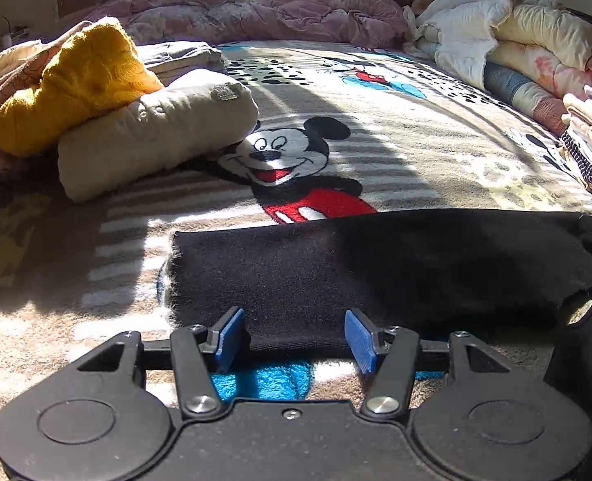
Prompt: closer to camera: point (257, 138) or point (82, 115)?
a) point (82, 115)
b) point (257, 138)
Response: a

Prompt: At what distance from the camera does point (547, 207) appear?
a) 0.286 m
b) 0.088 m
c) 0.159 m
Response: a

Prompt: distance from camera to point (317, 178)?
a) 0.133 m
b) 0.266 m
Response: b

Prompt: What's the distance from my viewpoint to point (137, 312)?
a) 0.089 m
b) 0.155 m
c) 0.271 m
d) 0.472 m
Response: b

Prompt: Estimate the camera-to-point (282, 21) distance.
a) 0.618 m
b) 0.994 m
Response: b

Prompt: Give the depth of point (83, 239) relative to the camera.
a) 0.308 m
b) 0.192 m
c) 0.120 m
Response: b

